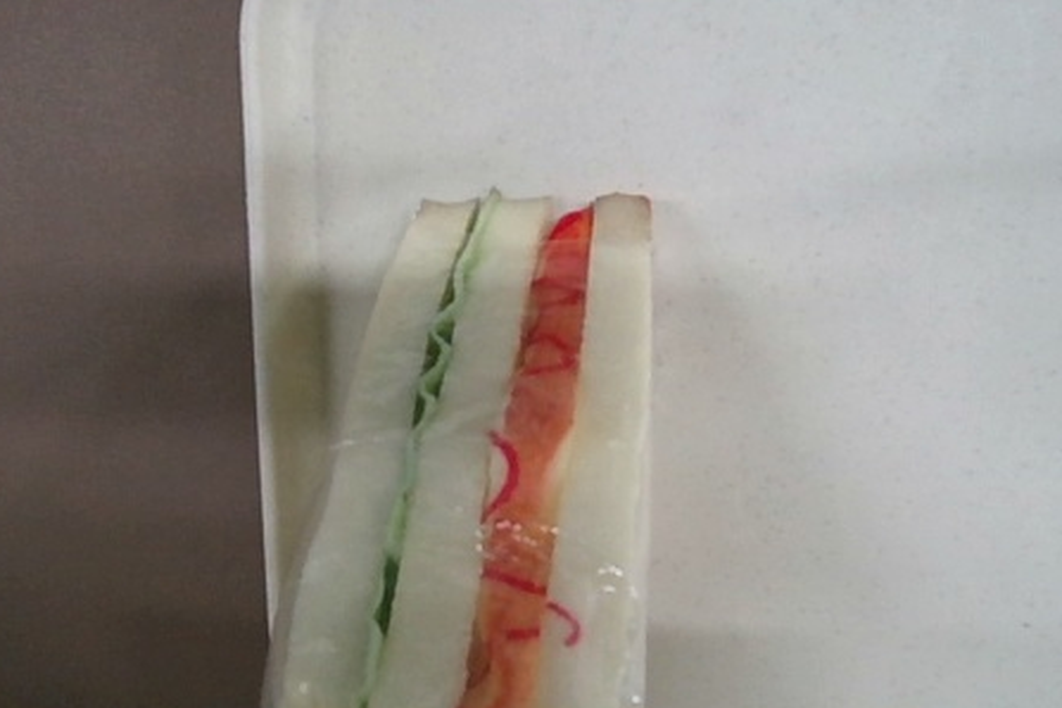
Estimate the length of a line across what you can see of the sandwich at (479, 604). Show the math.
True size ≈ 5.0 cm
Endpoints: (297, 577), (640, 629)
Apparent size = √((640 − 297)² + (629 − 577)²) = 347 px
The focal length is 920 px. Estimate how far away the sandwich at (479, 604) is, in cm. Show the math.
Distance = focal length × true size ÷ apparent size = 920 × 5.0 ÷ 347 = 13.3 cm
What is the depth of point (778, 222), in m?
0.18
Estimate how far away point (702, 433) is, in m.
0.19
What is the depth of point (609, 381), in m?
0.14
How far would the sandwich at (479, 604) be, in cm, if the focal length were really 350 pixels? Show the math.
Distance = focal length × true size ÷ apparent size = 350 × 5.0 ÷ 347 = 5.0 cm
